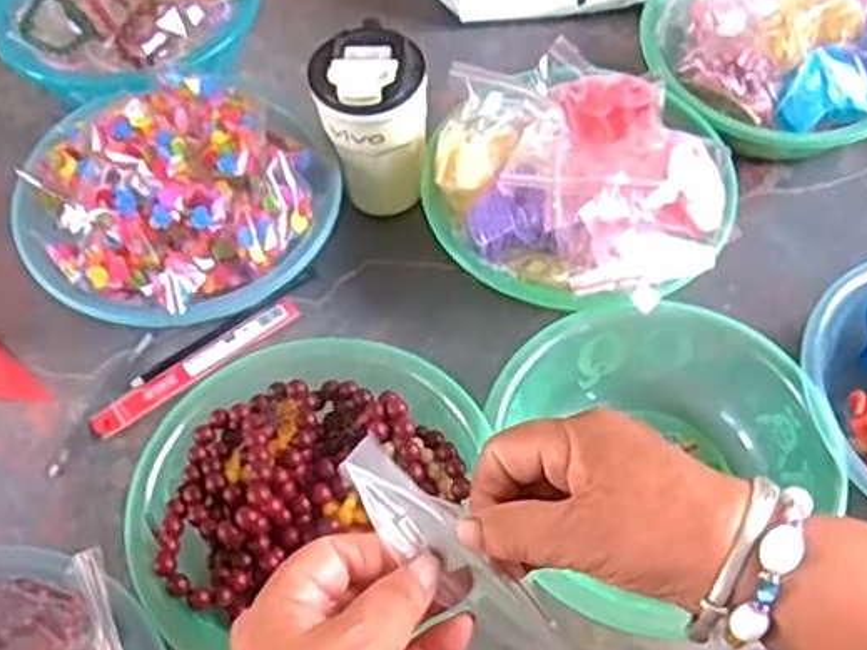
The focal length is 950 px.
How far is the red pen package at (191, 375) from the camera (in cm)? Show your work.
Endpoints: (91, 433), (294, 303)
Real span ≈ 18.5 cm
Span in the image = √((294 - 91)² + (433 - 303)²) = 241 px
Distance from the camera = focal length × real span / span in the image = 950 × 18.5 / 241 = 72.9 cm
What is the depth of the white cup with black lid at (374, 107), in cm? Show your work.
Endpoints: (345, 29), (413, 208)
Real span ≈ 15.2 cm
Span in the image = √((413 - 345)² + (208 - 29)²) = 191 px
Distance from the camera = focal length × real span / span in the image = 950 × 15.2 / 191 = 75.6 cm
